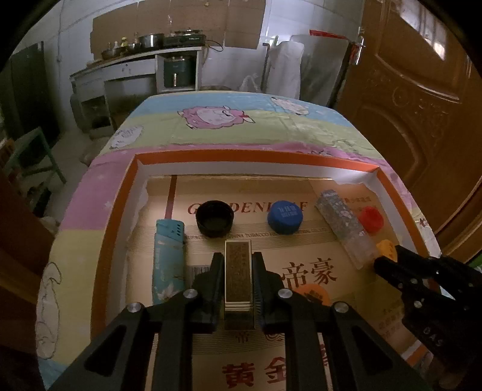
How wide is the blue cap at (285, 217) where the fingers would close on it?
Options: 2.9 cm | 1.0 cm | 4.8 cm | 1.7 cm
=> 2.9 cm
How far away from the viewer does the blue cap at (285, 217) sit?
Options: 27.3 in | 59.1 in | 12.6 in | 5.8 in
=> 5.8 in
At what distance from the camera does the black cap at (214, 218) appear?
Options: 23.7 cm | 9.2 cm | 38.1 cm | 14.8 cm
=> 14.8 cm
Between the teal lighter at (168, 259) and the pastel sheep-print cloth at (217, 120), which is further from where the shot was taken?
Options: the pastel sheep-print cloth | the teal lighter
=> the pastel sheep-print cloth
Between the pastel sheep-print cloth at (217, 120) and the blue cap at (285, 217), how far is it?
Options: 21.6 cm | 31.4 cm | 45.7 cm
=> 21.6 cm
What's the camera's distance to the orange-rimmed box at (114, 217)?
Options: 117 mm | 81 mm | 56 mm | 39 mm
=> 117 mm
